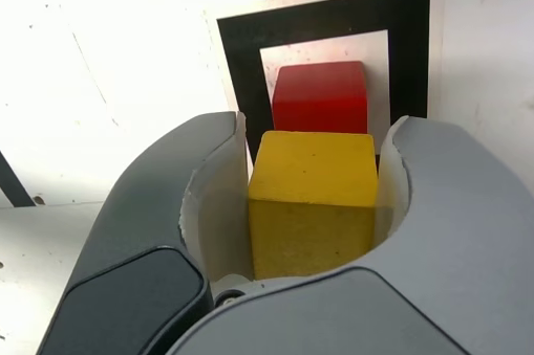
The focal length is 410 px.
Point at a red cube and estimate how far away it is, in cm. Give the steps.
Pixel: (319, 96)
Opposite edges: (273, 97), (366, 97)
Apparent span = 366 - 273 = 93 px
Actual span ≈ 3.9 cm
Depth = focal length · actual span / apparent span = 410 · 3.9 / 93 = 17.2 cm
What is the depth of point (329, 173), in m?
0.129
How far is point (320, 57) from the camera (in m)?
0.203
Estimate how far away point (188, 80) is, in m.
0.222
